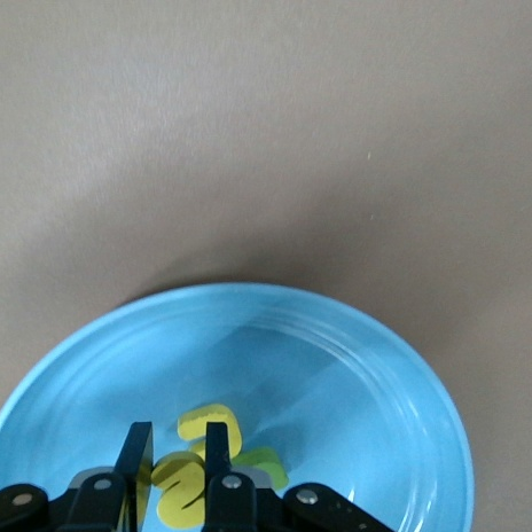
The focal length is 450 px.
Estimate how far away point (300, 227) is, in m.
0.178
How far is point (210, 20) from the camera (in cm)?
16.1
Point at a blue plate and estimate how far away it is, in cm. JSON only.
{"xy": [322, 386], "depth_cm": 18.4}
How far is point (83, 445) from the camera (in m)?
0.184
